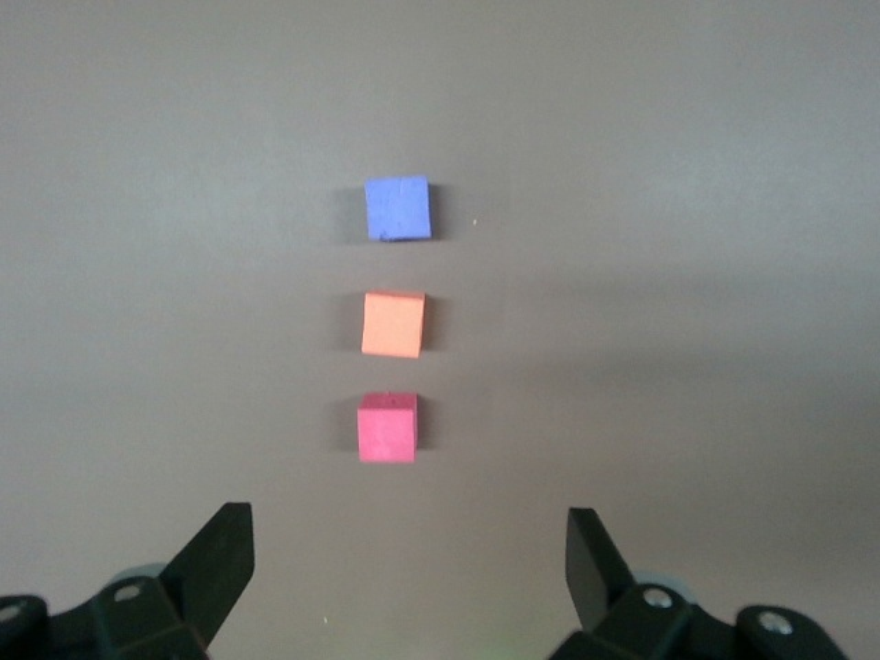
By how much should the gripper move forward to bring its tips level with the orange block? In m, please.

approximately 0.398 m

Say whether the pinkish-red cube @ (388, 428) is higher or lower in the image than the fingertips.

higher

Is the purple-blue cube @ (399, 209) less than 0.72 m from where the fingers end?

yes

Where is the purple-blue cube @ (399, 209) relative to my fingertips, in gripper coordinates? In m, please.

left by 0.035 m; up by 0.155 m; forward by 0.380 m

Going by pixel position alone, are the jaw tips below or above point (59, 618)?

above

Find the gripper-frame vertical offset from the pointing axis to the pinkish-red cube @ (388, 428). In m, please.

down by 0.072 m

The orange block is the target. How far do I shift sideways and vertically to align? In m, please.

left by 0.042 m; up by 0.039 m

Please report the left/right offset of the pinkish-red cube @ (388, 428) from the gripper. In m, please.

left by 0.050 m

